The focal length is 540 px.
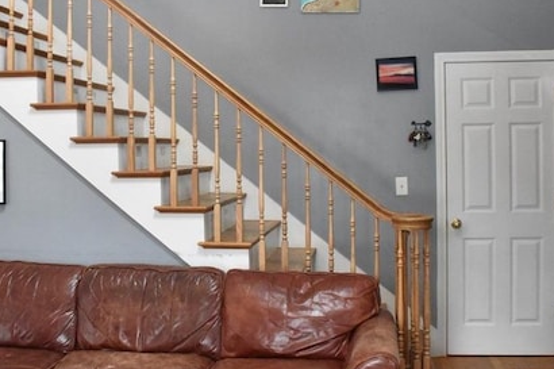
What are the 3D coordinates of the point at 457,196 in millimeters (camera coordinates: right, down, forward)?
(1222, 79, 3658)

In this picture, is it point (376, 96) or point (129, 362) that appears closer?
point (129, 362)

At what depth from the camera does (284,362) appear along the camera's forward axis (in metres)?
2.54

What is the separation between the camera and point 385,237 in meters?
3.72

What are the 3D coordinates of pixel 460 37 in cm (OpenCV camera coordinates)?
(124, -100, 361)

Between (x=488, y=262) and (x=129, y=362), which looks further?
(x=488, y=262)

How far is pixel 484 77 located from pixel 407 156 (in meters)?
0.74

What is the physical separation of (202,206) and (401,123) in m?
1.58

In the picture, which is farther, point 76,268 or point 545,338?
point 545,338

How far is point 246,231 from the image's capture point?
3.28m

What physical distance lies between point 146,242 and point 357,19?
2.05 metres

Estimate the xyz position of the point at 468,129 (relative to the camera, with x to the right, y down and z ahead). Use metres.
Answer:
(1.29, -0.38, 3.63)

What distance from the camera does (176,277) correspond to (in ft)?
9.05

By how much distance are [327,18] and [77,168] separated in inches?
76.3

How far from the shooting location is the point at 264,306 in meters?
2.64

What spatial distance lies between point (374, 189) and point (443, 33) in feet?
3.83

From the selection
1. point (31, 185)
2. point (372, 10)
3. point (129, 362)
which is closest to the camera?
point (129, 362)

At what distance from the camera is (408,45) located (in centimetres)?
365

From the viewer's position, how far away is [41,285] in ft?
9.20

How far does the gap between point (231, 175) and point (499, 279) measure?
1967mm

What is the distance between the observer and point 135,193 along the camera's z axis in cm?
293

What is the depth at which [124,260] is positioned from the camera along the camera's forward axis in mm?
3034

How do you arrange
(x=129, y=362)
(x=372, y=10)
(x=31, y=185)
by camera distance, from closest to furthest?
(x=129, y=362)
(x=31, y=185)
(x=372, y=10)
